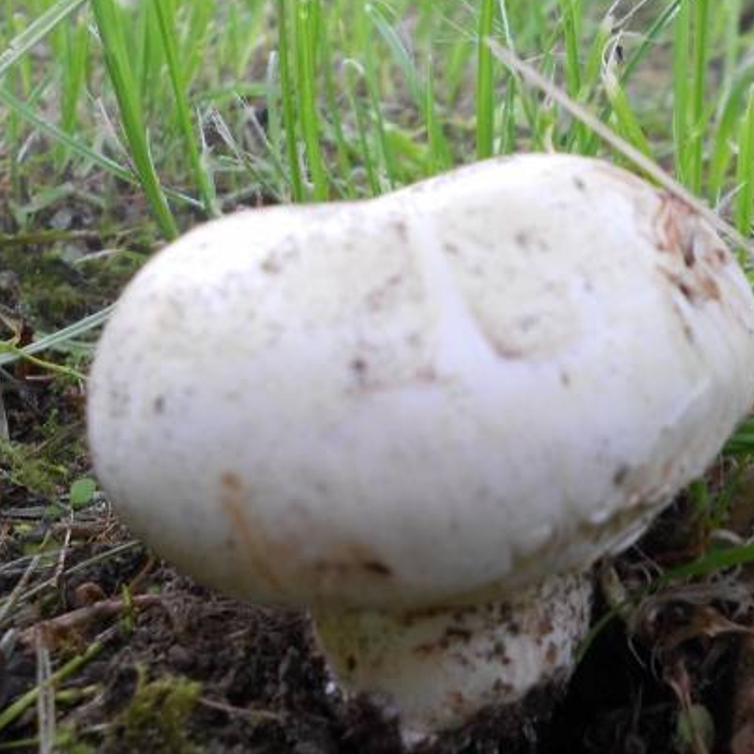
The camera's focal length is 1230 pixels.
Compute the norm of the vector from the mushroom at pixel (426,413) to the mushroom base at pixel (456,655). (Unit: inches)
Roughly 1.6 in.
